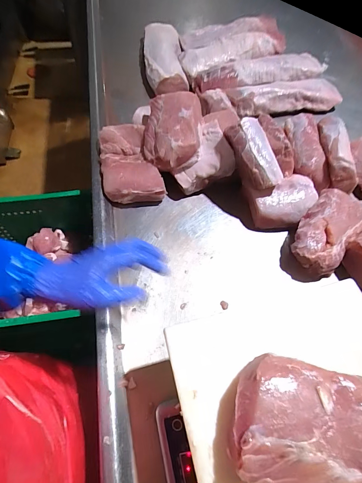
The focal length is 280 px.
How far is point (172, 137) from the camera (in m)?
0.610
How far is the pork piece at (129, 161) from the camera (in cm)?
68.7
